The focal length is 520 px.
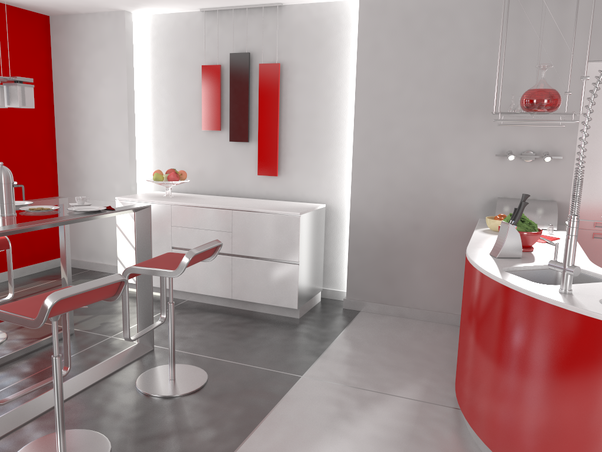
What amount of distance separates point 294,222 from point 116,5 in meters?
2.67

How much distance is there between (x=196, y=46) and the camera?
4959mm

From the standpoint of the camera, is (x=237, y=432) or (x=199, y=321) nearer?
(x=237, y=432)

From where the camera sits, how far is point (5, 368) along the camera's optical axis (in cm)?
324

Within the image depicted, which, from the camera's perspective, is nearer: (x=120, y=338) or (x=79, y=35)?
(x=120, y=338)

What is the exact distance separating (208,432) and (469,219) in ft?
8.31

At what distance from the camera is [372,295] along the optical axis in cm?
445

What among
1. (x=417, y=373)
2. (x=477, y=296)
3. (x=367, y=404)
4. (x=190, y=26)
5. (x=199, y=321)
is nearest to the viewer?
(x=477, y=296)

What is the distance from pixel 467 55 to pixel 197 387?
3.01 meters

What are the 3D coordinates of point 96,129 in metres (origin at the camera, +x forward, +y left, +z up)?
(5.28, 2.08, 0.98)

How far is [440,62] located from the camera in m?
3.97

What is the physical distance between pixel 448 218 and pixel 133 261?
2.79 m

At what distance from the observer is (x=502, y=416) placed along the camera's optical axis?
7.43ft

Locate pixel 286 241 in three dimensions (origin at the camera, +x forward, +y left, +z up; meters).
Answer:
(4.15, 0.11, -0.12)

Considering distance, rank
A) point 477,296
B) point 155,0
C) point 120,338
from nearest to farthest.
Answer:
point 477,296, point 120,338, point 155,0

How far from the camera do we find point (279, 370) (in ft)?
10.9

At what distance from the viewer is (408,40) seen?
403 cm

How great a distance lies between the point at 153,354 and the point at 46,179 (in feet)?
9.45

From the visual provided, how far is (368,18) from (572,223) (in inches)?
107

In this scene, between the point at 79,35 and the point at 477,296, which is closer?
the point at 477,296

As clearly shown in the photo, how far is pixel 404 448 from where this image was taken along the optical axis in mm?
2509

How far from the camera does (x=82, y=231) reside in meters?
5.56

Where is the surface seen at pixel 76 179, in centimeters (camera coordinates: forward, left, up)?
(548, 236, 49)
